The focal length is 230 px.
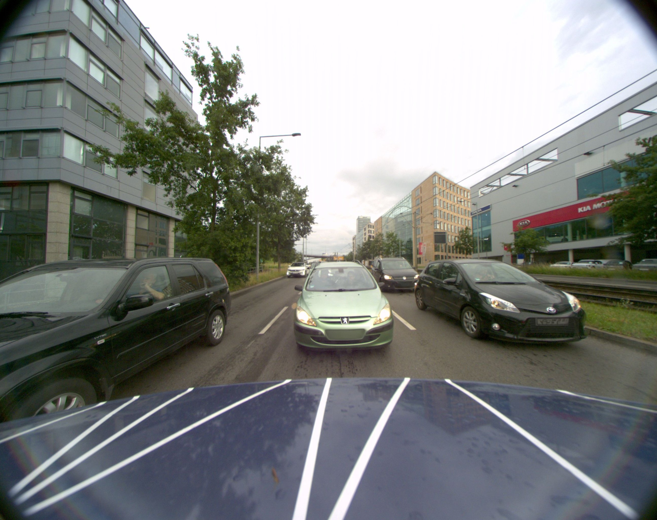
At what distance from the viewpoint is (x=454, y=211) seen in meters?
76.5

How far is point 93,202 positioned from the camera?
686 inches

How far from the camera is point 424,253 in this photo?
7054 cm

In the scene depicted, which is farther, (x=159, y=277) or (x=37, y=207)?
(x=37, y=207)

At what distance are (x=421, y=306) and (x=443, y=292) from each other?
150cm

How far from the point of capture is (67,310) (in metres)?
3.15

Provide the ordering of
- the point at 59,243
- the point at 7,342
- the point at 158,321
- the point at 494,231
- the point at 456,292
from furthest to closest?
the point at 494,231, the point at 59,243, the point at 456,292, the point at 158,321, the point at 7,342

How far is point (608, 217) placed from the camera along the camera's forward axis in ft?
57.7

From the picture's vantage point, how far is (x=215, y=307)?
4.39m

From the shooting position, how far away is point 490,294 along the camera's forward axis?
4.37 m

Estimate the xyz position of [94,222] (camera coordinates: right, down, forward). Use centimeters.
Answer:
(-1797, -307, 1762)

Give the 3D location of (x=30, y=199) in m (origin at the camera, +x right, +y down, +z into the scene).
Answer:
(-19.99, -4.17, 15.39)

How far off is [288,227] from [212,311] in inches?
935

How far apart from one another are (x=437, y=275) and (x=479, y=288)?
1044mm

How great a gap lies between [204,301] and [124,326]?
1620mm

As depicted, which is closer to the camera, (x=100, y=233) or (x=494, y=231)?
(x=100, y=233)

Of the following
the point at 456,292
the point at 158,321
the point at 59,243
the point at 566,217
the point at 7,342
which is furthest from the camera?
the point at 566,217

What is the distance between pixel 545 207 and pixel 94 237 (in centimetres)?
5570

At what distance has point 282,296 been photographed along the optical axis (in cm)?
1100

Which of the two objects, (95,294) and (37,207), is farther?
(37,207)

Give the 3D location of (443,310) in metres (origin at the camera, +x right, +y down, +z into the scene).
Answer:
(2.61, 1.09, 5.26)

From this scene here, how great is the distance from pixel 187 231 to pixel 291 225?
693 inches

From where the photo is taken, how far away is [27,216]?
1541cm
